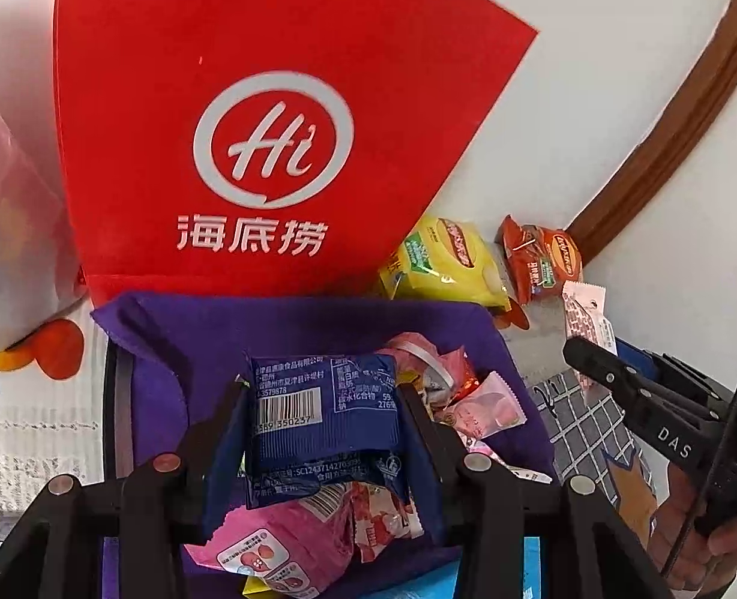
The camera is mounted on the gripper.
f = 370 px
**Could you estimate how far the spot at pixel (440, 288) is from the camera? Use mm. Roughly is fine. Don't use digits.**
three hundred fifty-seven millimetres

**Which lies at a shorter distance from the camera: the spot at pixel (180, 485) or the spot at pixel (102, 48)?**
the spot at pixel (180, 485)

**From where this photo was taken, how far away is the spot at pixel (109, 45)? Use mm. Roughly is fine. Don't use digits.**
ninety-four millimetres

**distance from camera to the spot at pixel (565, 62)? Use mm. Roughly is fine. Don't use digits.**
two hundred ninety-three millimetres

